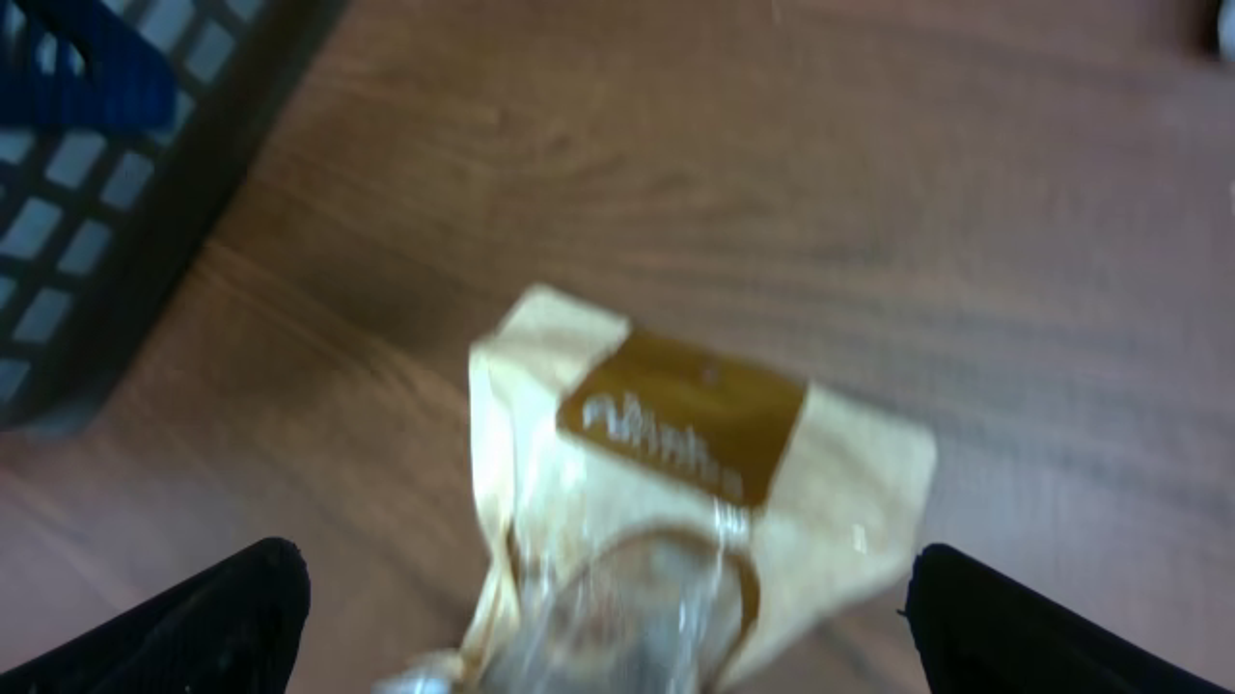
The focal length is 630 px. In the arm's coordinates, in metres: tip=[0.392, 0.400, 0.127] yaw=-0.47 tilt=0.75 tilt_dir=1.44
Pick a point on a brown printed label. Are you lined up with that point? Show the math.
Brown printed label: pixel (680, 407)
Where the gripper would land, going straight down: (708, 547)
Offset right in the image ≈ -0.010 m
Offset up in the image ≈ 0.044 m
Image right, in the arm's axes = (cos(yaw), sin(yaw)) = (cos(-0.47), sin(-0.47)) = (0.892, -0.453)
Image up, in the arm's axes = (-sin(yaw), cos(yaw)) = (0.453, 0.892)
Move = offset right × image right + offset up × image up = -0.010 × (0.892, -0.453) + 0.044 × (0.453, 0.892) = (0.011, 0.044) m
Target = tip + move = (0.392, 0.400) + (0.011, 0.044) = (0.403, 0.444) m
Distance to move = √(0.011² + 0.044²) = 0.045 m
Lined up (within 0.02 m)? 0.045 ≥ 0.02, so no
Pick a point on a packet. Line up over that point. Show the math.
Packet: pixel (701, 492)
Where the gripper would land, going straight down: (708, 547)
Offset right in the image ≈ -0.002 m
Offset up in the image ≈ 0.017 m
Image right, in the arm's axes = (cos(yaw), sin(yaw)) = (cos(-0.47), sin(-0.47)) = (0.892, -0.453)
Image up, in the arm's axes = (-sin(yaw), cos(yaw)) = (0.453, 0.892)
Move = offset right × image right + offset up × image up = -0.002 × (0.892, -0.453) + 0.017 × (0.453, 0.892) = (0.006, 0.016) m
Target = tip + move = (0.392, 0.400) + (0.006, 0.016) = (0.398, 0.416) m
Distance to move = √(0.006² + 0.016²) = 0.017 m
Lined up before moving (within 0.02 m)? 0.017 < 0.02, so yes
